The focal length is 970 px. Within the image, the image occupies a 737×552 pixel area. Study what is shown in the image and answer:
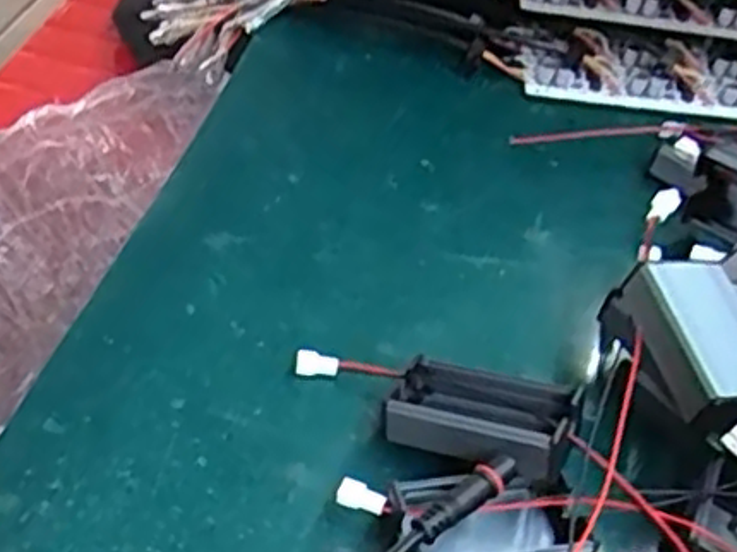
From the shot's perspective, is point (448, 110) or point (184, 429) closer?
point (184, 429)

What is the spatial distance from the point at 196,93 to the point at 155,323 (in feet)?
1.04

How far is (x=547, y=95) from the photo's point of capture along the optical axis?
459 mm

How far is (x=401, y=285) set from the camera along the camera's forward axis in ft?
1.16

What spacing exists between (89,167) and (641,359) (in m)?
0.44

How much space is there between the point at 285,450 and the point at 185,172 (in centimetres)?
14.1

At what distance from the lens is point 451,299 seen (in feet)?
1.16

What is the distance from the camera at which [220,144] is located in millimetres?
398

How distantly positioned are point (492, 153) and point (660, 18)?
0.11 meters

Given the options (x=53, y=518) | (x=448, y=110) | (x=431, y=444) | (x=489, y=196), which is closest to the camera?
(x=53, y=518)

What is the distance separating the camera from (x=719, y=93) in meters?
0.47

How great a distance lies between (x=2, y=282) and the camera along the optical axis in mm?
662

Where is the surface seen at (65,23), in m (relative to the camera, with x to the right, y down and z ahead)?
(-0.281, -0.233, 0.894)

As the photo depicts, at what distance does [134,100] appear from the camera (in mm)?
616

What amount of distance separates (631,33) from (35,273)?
1.392 ft

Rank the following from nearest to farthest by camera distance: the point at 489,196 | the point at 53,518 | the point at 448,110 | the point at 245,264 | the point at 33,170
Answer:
the point at 53,518
the point at 245,264
the point at 489,196
the point at 448,110
the point at 33,170

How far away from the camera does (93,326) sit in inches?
12.25

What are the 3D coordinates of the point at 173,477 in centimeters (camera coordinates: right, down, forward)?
(-5.7, 5.9, 27.7)

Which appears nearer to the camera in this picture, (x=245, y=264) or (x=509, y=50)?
(x=245, y=264)

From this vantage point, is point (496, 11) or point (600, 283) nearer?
point (600, 283)

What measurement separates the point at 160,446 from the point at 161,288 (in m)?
0.07

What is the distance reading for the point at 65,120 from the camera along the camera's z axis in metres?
0.61

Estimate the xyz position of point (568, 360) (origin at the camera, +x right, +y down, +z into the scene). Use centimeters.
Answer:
(6.7, 3.0, 33.8)
